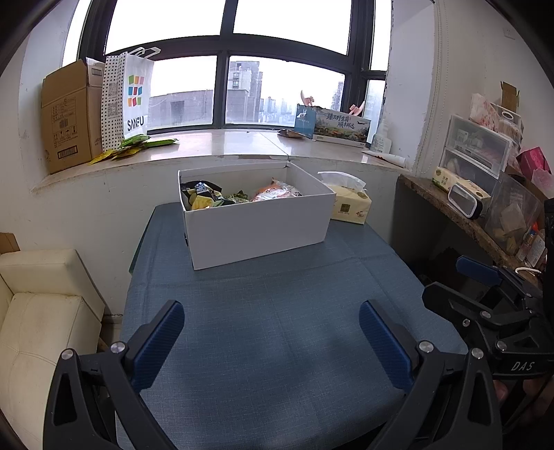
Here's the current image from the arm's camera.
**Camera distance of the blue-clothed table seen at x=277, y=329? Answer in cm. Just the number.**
29.0

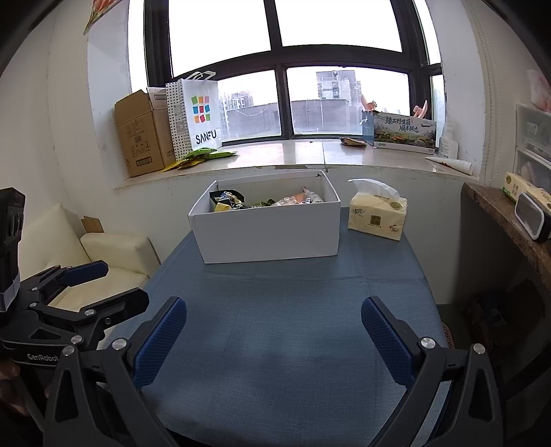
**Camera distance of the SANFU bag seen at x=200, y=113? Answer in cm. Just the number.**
85.9

